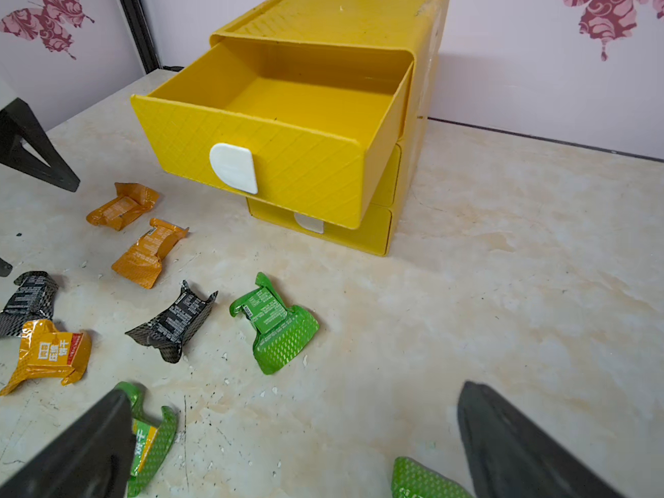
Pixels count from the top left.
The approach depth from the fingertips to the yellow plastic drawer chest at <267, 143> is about 153 millimetres.
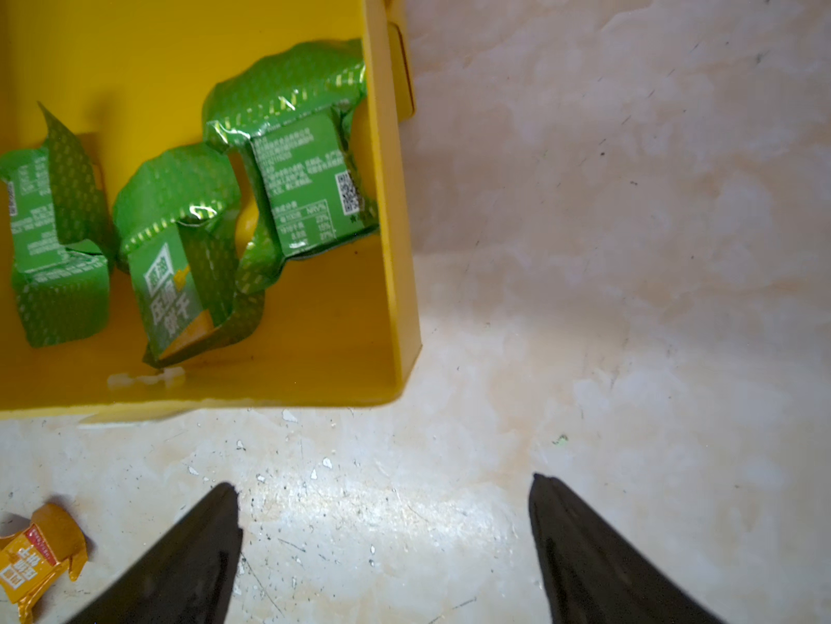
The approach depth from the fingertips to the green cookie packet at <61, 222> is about 71 millimetres.
